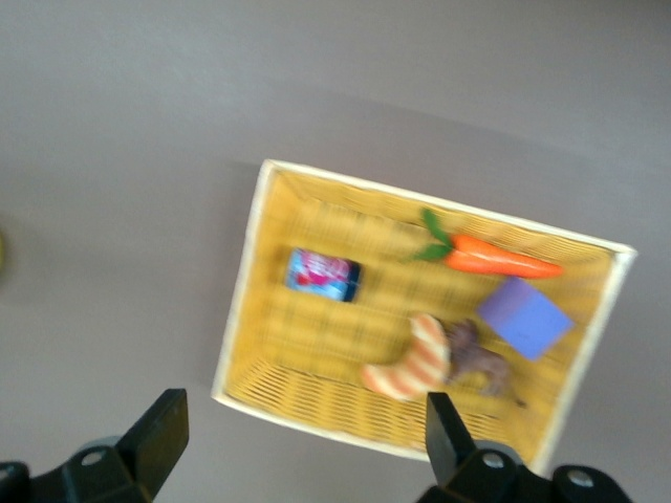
whats the distance gripper tips -> the yellow basket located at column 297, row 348
Answer in cm.
34.7 cm.
How should I move, left or right, to get my gripper in line with the striped croissant toy?
Right.
If the end effector travels 70 cm straight along where it's pointed, does it stop short of the striped croissant toy? (Y/N)
N.
